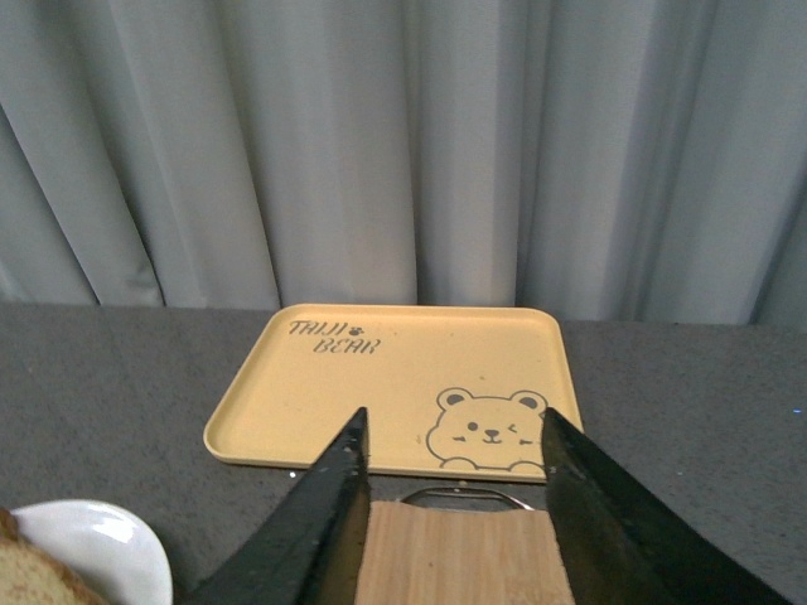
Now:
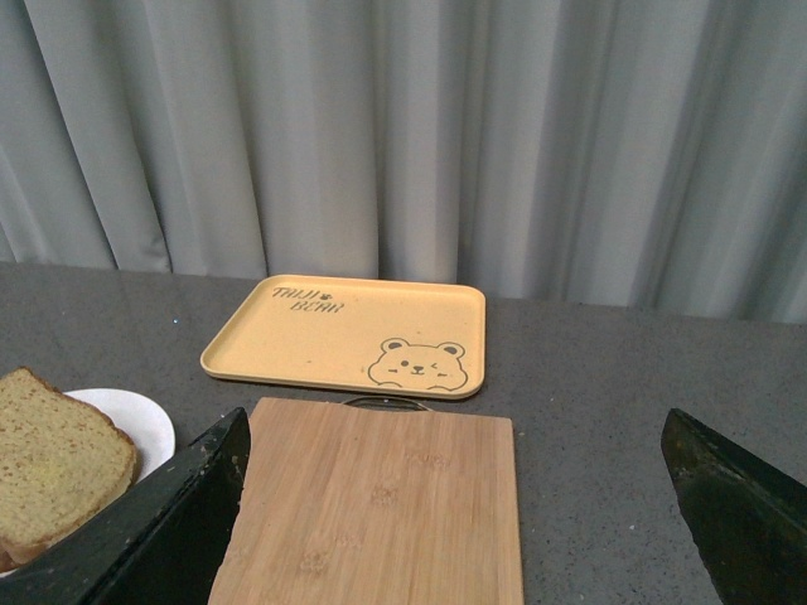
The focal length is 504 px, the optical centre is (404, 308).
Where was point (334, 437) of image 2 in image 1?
[400, 564]
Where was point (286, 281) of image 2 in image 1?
[305, 313]
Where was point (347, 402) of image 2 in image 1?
[407, 498]
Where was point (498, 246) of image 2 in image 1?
[568, 257]
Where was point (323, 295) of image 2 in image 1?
[352, 329]
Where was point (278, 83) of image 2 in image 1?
[283, 64]
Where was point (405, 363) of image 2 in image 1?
[473, 426]
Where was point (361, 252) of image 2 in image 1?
[396, 272]
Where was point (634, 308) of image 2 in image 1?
[747, 326]
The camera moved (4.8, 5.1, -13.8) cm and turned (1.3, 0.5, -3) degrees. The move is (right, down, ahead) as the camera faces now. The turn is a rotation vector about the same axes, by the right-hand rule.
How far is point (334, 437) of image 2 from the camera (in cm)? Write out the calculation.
Same point in image 1: (400, 564)
Lens distortion: small
Corrected for the turn = (400, 564) rotated by (-1.3, -0.5, 3) degrees = (382, 578)
Shift in y = 578 - 437 = 141 px
Pixels from centre = 578 - 308 = 270 px
Depth = (focal length · move down - pixels from centre · move ahead) / shift = (504 · 5.1 - 270 · (-13.8)) / 141 = (2570.4 - (-3726)) / 141 = 6296.4 / 141 = 44.7 cm
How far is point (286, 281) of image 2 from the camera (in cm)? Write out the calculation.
Same point in image 1: (305, 313)
Lens distortion: small
Corrected for the turn = (305, 313) rotated by (-1.3, -0.5, 3) degrees = (300, 319)
Shift in y = 319 - 281 = 38 px
Pixels from centre = 319 - 308 = 11 px
Depth = (focal length · move down - pixels from centre · move ahead) / shift = (504 · 5.1 - 11 · (-13.8)) / 38 = (2570.4 - (-151.8)) / 38 = 2722.2 / 38 = 71.6 cm
